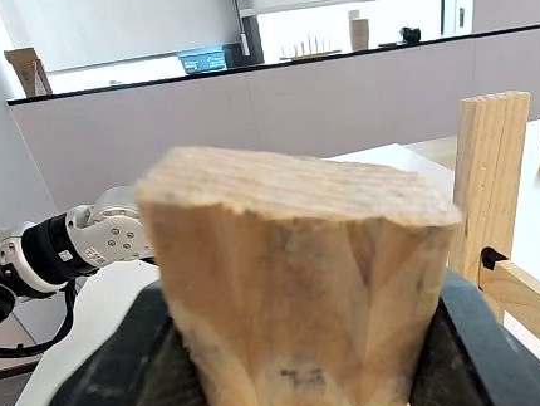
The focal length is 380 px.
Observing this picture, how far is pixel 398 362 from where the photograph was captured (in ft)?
0.210

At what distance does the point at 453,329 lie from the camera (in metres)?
0.057

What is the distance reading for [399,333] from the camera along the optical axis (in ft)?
0.200

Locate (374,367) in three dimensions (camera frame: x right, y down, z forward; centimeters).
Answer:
(1.9, 2.9, 6.3)

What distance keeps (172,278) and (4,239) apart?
1.260 ft

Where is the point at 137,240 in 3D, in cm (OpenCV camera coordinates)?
(-12.2, 3.6, 36.2)

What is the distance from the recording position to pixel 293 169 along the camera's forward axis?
67 mm

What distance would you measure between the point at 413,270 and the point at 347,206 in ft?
0.048

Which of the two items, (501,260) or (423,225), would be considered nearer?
(423,225)

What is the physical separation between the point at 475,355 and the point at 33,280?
1.316ft

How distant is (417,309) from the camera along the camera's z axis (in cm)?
6.0

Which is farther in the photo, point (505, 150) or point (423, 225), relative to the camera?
point (505, 150)

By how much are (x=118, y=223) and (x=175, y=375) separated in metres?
0.318

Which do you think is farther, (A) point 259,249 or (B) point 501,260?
(B) point 501,260

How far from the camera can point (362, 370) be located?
0.206ft

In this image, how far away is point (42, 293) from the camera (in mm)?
378

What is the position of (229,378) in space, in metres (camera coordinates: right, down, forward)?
(-0.007, 0.032, 0.066)

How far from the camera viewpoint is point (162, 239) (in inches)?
2.31

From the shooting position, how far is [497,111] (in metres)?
0.222

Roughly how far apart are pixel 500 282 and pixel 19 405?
0.447 meters
